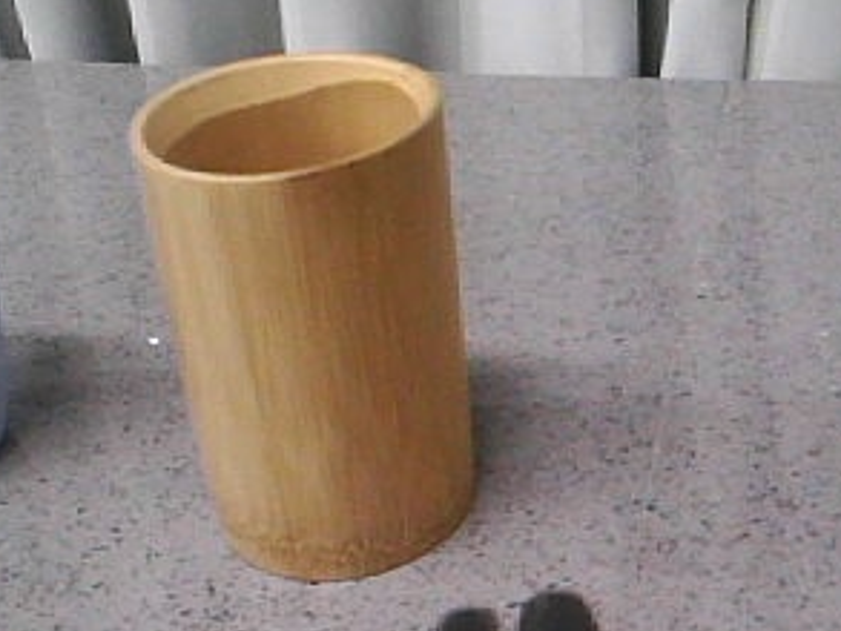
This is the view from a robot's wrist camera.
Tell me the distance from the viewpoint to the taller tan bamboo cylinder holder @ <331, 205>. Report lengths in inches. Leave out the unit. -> 13.3
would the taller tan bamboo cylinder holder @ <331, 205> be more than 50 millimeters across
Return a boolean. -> true
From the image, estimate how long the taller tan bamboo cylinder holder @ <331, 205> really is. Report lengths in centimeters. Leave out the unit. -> 14.8
